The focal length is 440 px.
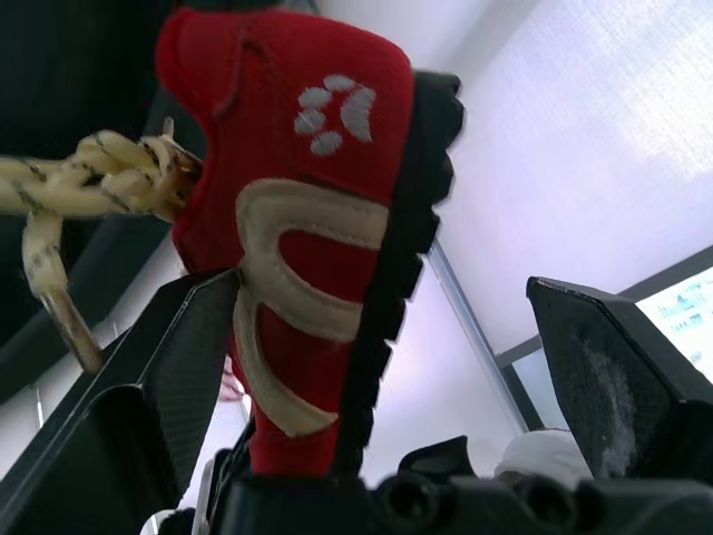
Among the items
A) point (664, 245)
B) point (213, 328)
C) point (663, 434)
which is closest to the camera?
point (663, 434)

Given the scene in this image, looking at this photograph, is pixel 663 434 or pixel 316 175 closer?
pixel 663 434

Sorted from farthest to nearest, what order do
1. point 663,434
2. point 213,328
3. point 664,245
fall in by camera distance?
point 664,245, point 213,328, point 663,434

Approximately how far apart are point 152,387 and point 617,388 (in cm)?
7.4

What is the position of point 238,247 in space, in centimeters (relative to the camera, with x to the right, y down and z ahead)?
(-2.9, -0.5, 10.9)

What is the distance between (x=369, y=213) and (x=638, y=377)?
0.062 metres

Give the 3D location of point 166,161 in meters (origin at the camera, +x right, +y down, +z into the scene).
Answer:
(-0.046, -0.026, 0.107)

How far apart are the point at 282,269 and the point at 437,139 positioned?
0.047 metres

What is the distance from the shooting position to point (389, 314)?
0.380 feet

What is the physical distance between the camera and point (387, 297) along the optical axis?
4.46 inches

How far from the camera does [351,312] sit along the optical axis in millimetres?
114

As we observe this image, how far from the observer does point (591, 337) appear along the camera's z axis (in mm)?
80

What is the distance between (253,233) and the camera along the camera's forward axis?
10.5cm

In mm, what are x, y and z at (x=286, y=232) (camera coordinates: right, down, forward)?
(-16, -8, 105)

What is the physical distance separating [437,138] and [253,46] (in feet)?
0.146

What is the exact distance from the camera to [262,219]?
104 millimetres

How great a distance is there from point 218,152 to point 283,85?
0.86 inches

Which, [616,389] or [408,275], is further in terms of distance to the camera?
[408,275]

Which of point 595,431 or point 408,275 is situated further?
point 408,275

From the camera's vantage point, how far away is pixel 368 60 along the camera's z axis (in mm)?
94

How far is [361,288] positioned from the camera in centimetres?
11.1

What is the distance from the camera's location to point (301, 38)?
0.094 m

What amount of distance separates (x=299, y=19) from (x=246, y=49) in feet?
0.043
